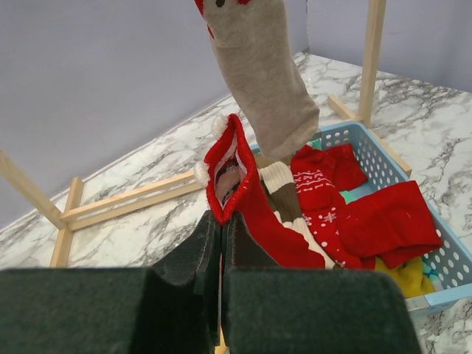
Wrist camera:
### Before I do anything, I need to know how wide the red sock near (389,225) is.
roughly 4 inches

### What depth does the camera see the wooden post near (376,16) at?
roughly 16 inches

